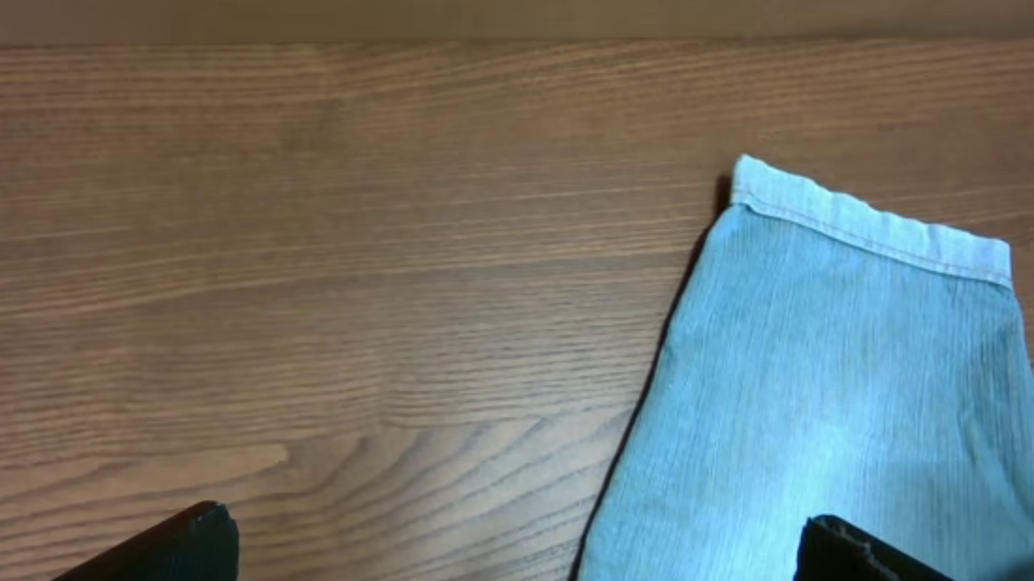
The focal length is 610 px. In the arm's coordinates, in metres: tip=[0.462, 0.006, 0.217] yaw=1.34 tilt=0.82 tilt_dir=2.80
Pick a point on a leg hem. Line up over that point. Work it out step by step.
Leg hem: pixel (867, 219)
Where the gripper would land: (462, 544)
Offset right in the image ≈ 0.251 m
Offset up in the image ≈ 0.201 m
Image right, in the arm's axes = (cos(yaw), sin(yaw)) = (cos(1.34), sin(1.34)) = (0.229, 0.973)
Image up, in the arm's axes = (-sin(yaw), cos(yaw)) = (-0.973, 0.229)
Move = offset right × image right + offset up × image up = 0.251 × (0.229, 0.973) + 0.201 × (-0.973, 0.229) = (-0.138, 0.290) m
Target = tip + move = (0.462, 0.006) + (-0.138, 0.290) = (0.324, 0.296) m
Length of the move = √((-0.138)² + 0.290²) = 0.321 m
Lined up before the move (within 0.02 m)? 0.321 ≥ 0.02, so no
